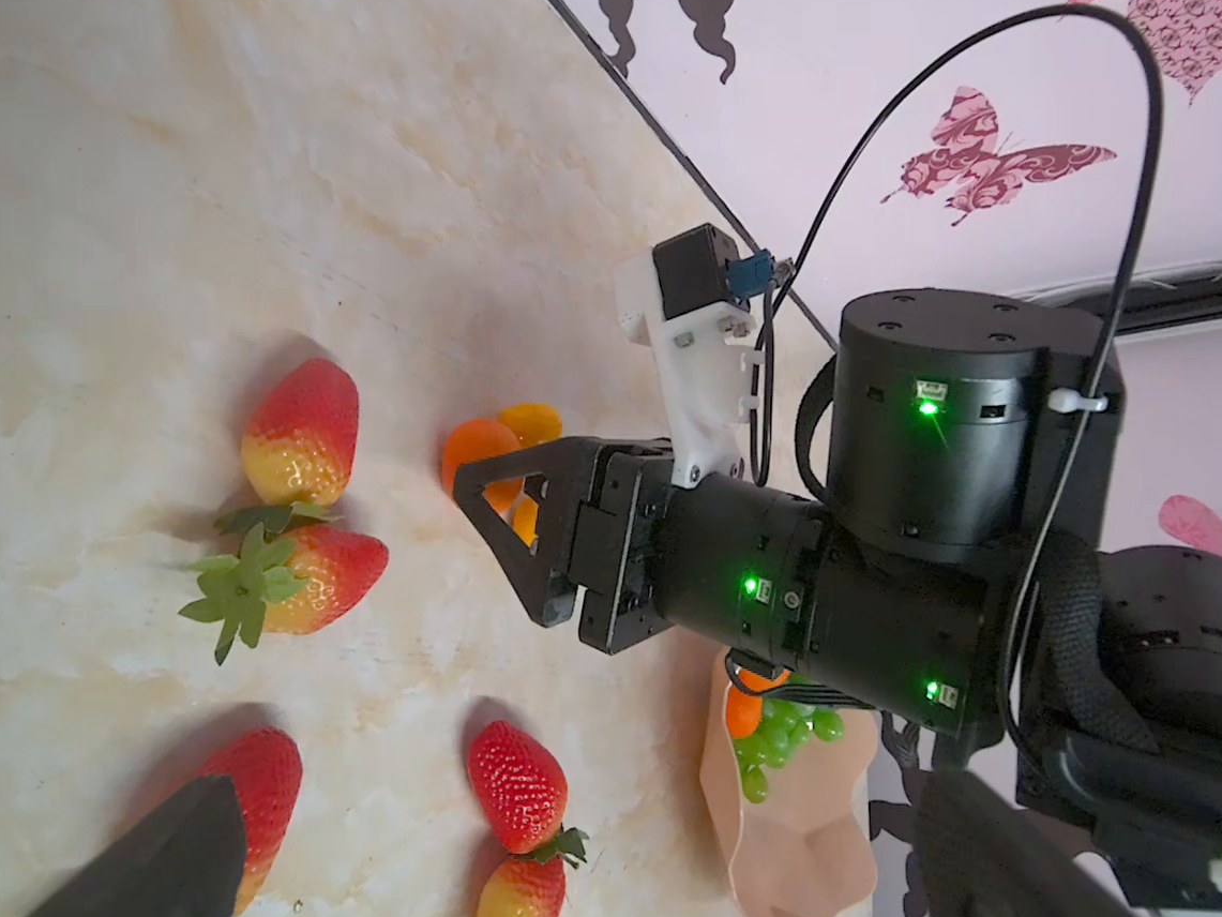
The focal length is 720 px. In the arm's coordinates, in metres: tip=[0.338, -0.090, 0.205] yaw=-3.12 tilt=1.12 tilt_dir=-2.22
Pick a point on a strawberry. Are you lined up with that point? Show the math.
Strawberry: pixel (301, 427)
Spot straight below the gripper: (49, 734)
Gap right in the image ≈ 0.048 m
Gap up in the image ≈ 0.091 m
Image right, in the arm's axes = (cos(yaw), sin(yaw)) = (cos(-3.12), sin(-3.12)) = (-1.000, -0.022)
Image up, in the arm's axes = (-sin(yaw), cos(yaw)) = (0.022, -1.000)
Move = gap right * image right + gap up * image up = 0.048 * (-1.000, -0.022) + 0.091 * (0.022, -1.000) = (-0.046, -0.092) m
Goal = tip + move = (0.338, -0.090) + (-0.046, -0.092) = (0.292, -0.182) m
Length of the move = sqrt((-0.046)^2 + (-0.092)^2) = 0.103 m
Lined up (within 0.02 m)? 0.103 >= 0.02, so no
